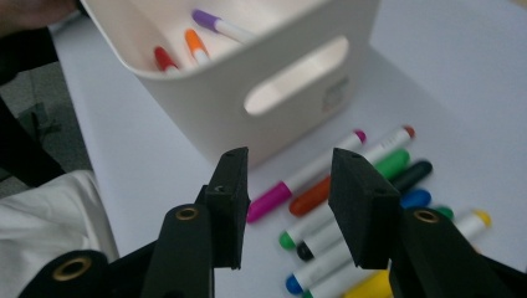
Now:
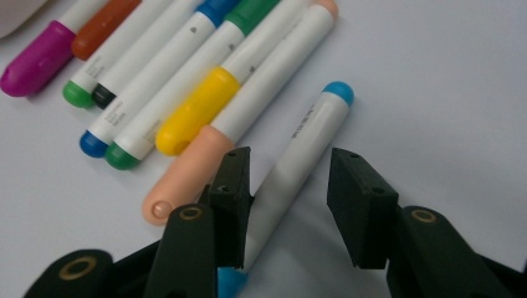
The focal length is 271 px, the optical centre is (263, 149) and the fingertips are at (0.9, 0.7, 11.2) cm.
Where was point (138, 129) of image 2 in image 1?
[326, 291]
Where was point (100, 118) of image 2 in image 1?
[303, 271]
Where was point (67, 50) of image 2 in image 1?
[284, 202]
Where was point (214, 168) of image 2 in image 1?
out of view
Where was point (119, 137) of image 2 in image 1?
[314, 290]
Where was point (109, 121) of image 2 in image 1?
[310, 277]
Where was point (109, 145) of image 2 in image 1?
[304, 292]
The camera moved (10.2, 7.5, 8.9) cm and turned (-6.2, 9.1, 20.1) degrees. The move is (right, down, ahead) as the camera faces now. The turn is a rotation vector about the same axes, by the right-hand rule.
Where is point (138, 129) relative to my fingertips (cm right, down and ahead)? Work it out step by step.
Same point in image 1: (326, 291)
Lens distortion: small
With the camera's turn undone = (326, 291) rotated by (6.2, -9.1, -20.1) degrees = (317, 232)
Disparity in x = 317 - 138 = 179 px
Pixels from centre = 317 - 263 = 54 px
Depth = (focal length * move right - pixels from centre * move ahead) / disparity = (271 * 10.2 - 54 * 8.9) / 179 = (2764.2 - 480.6) / 179 = 2283.6 / 179 = 12.8 cm
Right of the camera = (x - centre x) * depth / focal length = (138 - 263) * 12.8 / 271 = -5.9 cm
Down from the camera = (y - centre y) * depth / focal length = (129 - 149) * 12.8 / 271 = -0.9 cm
From the fingertips = (right, down, depth) - fingertips = (-5.9, -0.9, 12.8) - (0.9, 0.7, 11.2) = (-6.8, -1.6, 1.6) cm
If I closed now, would that point be between the fingertips? no
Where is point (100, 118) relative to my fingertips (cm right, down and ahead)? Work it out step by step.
Same point in image 1: (303, 271)
Lens distortion: small
With the camera's turn undone = (303, 271) rotated by (6.2, -9.1, -20.1) degrees = (292, 223)
Disparity in x = 292 - 100 = 192 px
Pixels from centre = 292 - 263 = 29 px
Depth = (focal length * move right - pixels from centre * move ahead) / disparity = (271 * 10.2 - 29 * 8.9) / 192 = (2764.2 - 258.1) / 192 = 2506.1 / 192 = 13.1 cm
Right of the camera = (x - centre x) * depth / focal length = (100 - 263) * 13.1 / 271 = -7.9 cm
Down from the camera = (y - centre y) * depth / focal length = (118 - 149) * 13.1 / 271 = -1.5 cm
From the fingertips = (right, down, depth) - fingertips = (-7.9, -1.5, 13.1) - (0.9, 0.7, 11.2) = (-8.8, -2.2, 1.9) cm
If I closed now, would that point be between the fingertips? no
